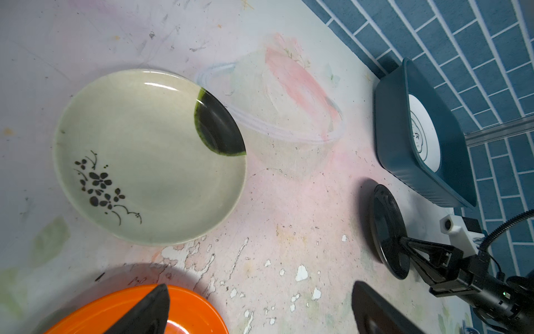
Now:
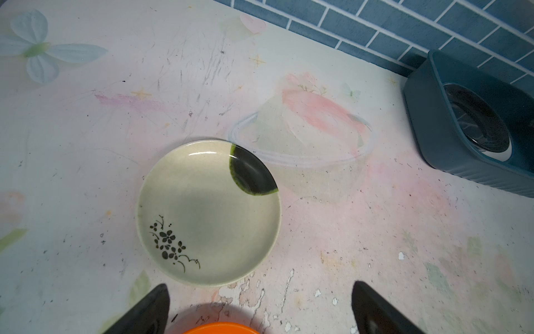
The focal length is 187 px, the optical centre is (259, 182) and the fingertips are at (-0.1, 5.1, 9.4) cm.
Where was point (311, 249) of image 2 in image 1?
[268, 221]
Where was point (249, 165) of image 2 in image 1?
[219, 118]
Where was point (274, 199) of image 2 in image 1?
[240, 163]
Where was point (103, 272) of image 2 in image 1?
out of view
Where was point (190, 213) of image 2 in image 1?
[136, 157]
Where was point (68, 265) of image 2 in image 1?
out of view
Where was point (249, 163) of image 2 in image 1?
[220, 116]
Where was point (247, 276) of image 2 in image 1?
[197, 239]
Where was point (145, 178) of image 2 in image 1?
[73, 97]
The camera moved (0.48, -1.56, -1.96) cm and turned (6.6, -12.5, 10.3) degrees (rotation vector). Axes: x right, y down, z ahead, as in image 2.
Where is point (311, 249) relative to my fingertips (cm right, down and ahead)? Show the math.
Match in image 1: (268, 221)
Lens distortion: small, but non-square pixels can throw off triangulation
Depth by eye ≈ 23.5 cm
Right of the camera ≈ 6.4 cm
Down from the camera ≈ 7.9 cm
Offset = (right, down, depth) - fingertips = (6.4, 7.9, 23.5) - (-0.1, 5.1, 9.4) = (6.5, 2.8, 14.1) cm
Between the fingers? no
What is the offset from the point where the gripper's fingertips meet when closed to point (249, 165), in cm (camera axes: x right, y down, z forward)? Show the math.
Match in image 1: (219, 118)
Lens distortion: small, but non-square pixels can throw off triangulation
Depth by eye ≈ 24.0 cm
Right of the camera ≈ -1.3 cm
Down from the camera ≈ -2.0 cm
Offset = (right, down, depth) - fingertips = (-1.3, -2.0, 24.0) - (-0.1, 5.1, 9.4) = (-1.2, -7.1, 14.6) cm
Between the fingers? no
